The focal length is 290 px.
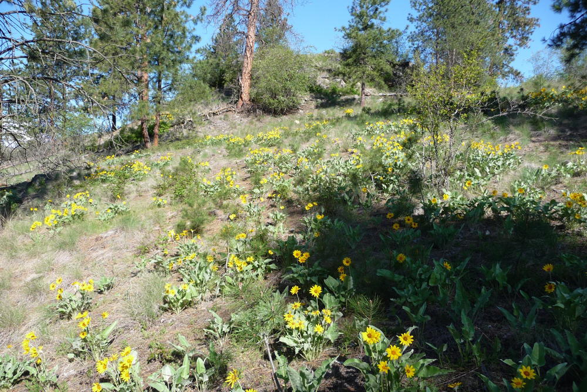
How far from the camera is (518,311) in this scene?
2.07m

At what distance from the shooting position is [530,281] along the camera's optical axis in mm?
2553

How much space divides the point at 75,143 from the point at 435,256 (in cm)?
1041

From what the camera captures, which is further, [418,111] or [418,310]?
[418,111]

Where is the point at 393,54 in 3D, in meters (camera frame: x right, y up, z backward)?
(4.93, 6.97, -14.23)

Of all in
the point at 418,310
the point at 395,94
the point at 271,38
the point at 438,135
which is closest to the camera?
the point at 418,310

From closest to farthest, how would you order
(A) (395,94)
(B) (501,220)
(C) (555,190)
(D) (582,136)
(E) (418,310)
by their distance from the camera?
(E) (418,310), (B) (501,220), (C) (555,190), (D) (582,136), (A) (395,94)

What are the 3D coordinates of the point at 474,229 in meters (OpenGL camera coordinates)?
(2.25, -0.42, -3.60)

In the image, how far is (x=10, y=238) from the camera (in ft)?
17.9

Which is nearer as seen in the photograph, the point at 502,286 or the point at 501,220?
the point at 502,286

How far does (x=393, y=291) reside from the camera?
273 centimetres

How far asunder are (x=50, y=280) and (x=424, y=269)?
16.0ft

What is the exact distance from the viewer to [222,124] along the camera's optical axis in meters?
15.1

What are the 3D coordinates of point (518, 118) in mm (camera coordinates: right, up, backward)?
(6228, 2144, -7992)

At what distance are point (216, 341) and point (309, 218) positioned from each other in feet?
6.91

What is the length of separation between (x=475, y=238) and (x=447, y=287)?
114 centimetres

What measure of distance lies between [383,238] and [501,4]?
20.8 metres

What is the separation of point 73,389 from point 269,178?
458 cm

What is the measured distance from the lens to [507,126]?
757 cm

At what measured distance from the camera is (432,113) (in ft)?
16.0

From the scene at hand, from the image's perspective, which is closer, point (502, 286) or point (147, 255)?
point (502, 286)

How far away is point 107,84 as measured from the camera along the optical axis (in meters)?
7.29

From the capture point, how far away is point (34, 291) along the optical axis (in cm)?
381
